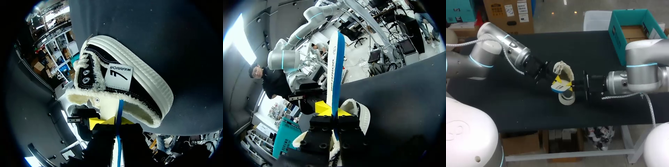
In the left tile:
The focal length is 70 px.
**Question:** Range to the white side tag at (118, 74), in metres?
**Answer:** Roughly 0.095 metres.

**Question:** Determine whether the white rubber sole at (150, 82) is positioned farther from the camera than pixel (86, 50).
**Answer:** No

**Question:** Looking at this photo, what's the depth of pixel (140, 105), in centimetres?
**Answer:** Somewhere near 8.3 centimetres.

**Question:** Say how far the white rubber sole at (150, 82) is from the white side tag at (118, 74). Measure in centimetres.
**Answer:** The distance is about 4.3 centimetres.

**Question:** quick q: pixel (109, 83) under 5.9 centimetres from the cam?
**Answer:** No

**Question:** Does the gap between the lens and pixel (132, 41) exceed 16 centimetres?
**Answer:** No

